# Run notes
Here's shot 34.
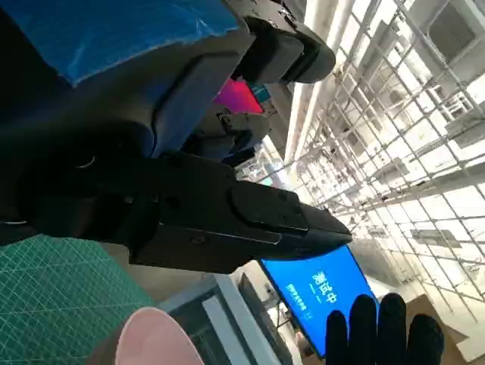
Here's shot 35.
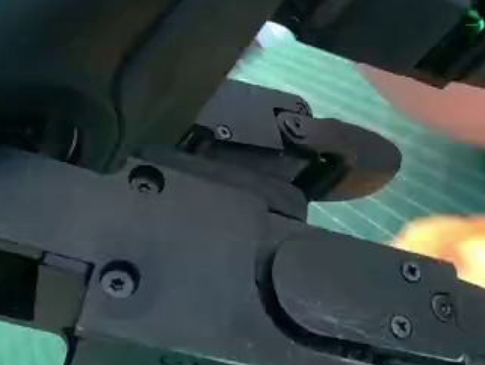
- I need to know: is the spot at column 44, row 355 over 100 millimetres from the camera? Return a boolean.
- True
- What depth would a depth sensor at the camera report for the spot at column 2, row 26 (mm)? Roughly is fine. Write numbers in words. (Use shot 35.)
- Fifty-seven millimetres
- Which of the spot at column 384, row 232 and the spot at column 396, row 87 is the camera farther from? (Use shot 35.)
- The spot at column 384, row 232
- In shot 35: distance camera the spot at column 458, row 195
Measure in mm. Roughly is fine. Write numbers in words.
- Two hundred fifty-eight millimetres
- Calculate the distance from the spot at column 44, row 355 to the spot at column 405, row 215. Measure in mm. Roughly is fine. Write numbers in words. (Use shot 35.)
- Two hundred six millimetres
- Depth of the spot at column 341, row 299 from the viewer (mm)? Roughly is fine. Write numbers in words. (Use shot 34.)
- One thousand one hundred forty-four millimetres
